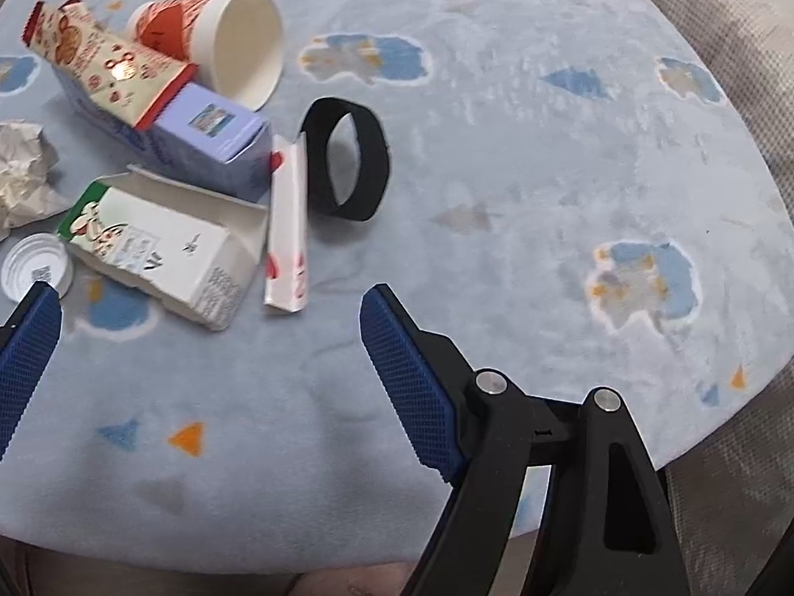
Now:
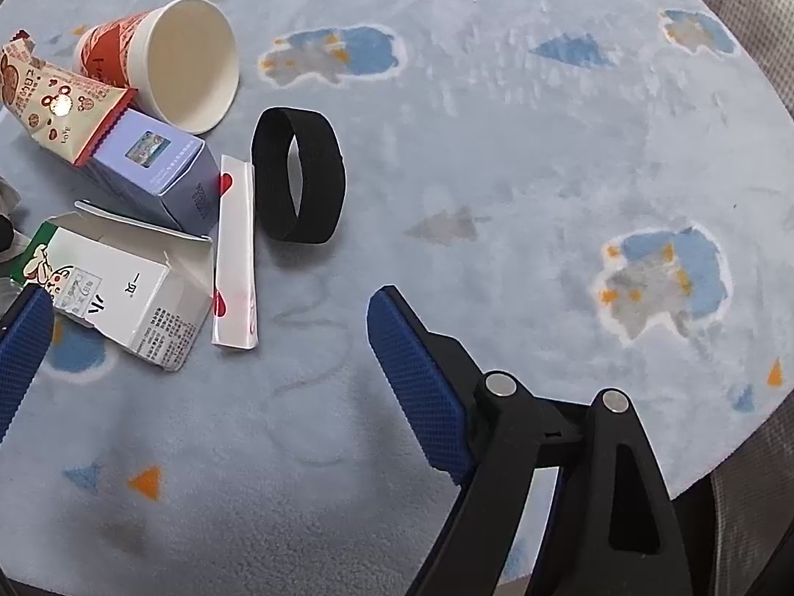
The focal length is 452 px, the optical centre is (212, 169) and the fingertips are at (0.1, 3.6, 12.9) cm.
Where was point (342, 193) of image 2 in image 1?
[386, 179]
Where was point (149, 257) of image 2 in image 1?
[207, 220]
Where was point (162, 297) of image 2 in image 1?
[220, 258]
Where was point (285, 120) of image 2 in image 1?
[340, 109]
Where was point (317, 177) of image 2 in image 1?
[369, 162]
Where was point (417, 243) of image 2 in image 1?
[441, 230]
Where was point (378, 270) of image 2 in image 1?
[409, 249]
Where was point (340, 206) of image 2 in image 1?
[384, 189]
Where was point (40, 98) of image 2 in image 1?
[103, 61]
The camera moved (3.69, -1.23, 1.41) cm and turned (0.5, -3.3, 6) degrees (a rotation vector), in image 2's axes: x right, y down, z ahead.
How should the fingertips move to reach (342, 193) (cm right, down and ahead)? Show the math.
Match in image 1: (386, 179)
Lens distortion: too large to triangulate
Estimated depth ≈ 16.9 cm
Right of the camera = (x - centre x) * depth / focal length = (342 - 212) * 16.9 / 452 = 4.9 cm
Down from the camera = (y - centre y) * depth / focal length = (193 - 169) * 16.9 / 452 = 0.9 cm
Offset = (right, down, depth) - fingertips = (4.9, 0.9, 16.9) - (0.1, 3.6, 12.9) = (4.8, -2.7, 4.0) cm
If I closed now, would that point be between the fingertips? no
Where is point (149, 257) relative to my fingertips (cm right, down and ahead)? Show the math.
Match in image 1: (207, 220)
Lens distortion: small
Corrected for the turn = (207, 220) rotated by (-0.5, 3.3, -6) degrees = (239, 223)
Shift in x = 239 - 149 = 90 px
Pixels from centre = 239 - 212 = 27 px
Depth = (focal length * move right - pixels from centre * move ahead) / shift = (452 * 3.69 - 27 * 1.41) / 90 = (1667.88 - 38.07) / 90 = 1629.81 / 90 = 18.1 cm
Right of the camera = (x - centre x) * depth / focal length = (149 - 212) * 18.1 / 452 = -2.5 cm
Down from the camera = (y - centre y) * depth / focal length = (257 - 169) * 18.1 / 452 = 3.5 cm
Offset = (right, down, depth) - fingertips = (-2.5, 3.5, 18.1) - (0.1, 3.6, 12.9) = (-2.6, -0.1, 5.2) cm
If I closed now, would that point be between the fingertips? no
